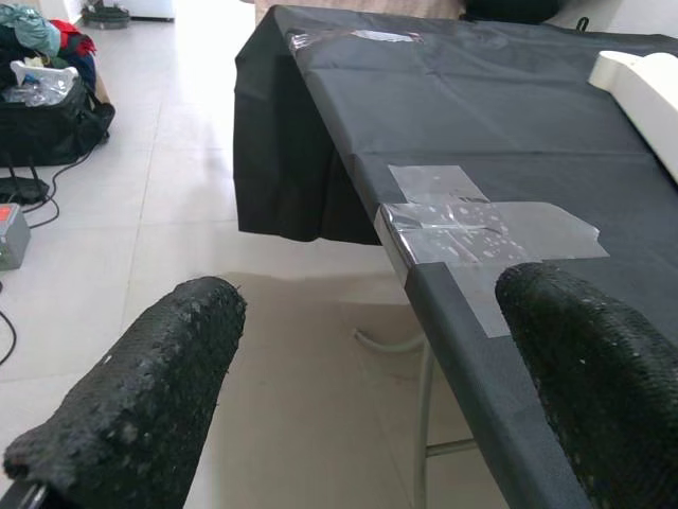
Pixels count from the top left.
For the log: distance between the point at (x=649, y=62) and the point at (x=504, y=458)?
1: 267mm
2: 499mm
2
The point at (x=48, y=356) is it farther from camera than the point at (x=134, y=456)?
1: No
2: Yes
2
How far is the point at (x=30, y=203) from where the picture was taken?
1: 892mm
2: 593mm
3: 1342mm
3
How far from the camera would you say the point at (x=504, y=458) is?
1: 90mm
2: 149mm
2
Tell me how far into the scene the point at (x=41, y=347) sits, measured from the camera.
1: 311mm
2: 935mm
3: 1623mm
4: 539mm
2
